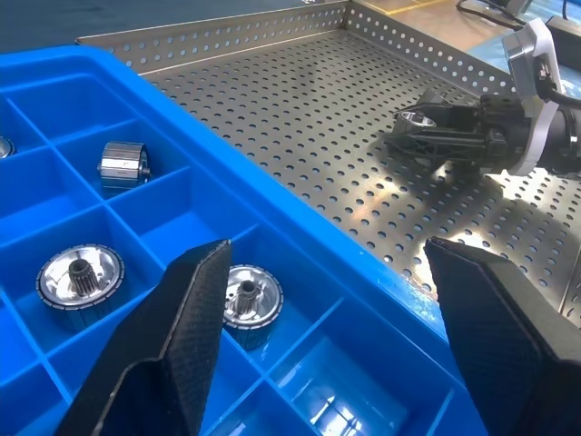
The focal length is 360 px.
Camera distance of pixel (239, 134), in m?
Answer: Approx. 0.316 meters
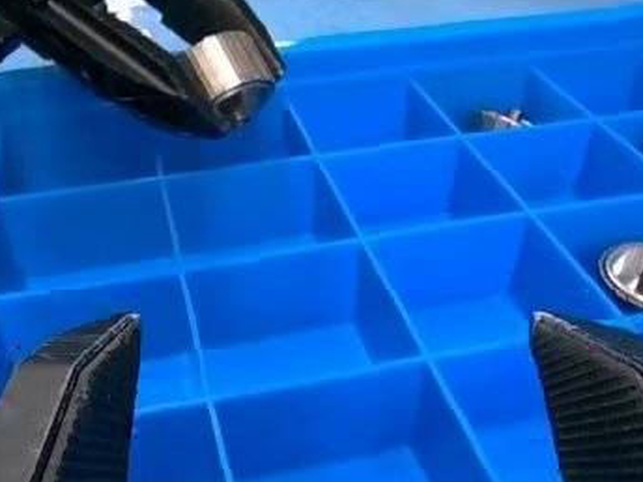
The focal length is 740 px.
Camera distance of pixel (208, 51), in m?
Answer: Approx. 0.222 meters
